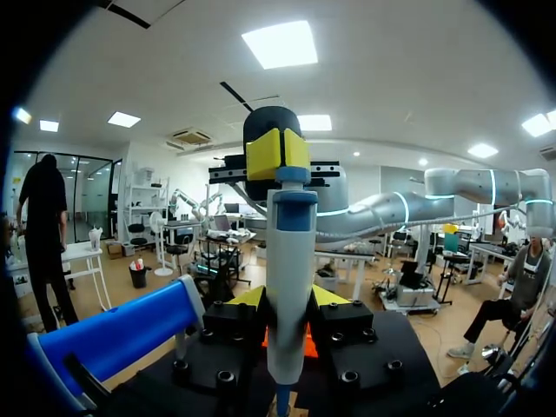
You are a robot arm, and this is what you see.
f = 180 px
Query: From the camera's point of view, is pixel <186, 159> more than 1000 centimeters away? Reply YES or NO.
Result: NO.
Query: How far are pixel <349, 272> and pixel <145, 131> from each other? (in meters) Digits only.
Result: 4.866
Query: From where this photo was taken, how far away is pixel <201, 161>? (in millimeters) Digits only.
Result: 5461
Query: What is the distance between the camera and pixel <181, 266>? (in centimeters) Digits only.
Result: 279.2
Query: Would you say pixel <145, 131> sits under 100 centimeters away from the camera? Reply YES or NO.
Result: NO.
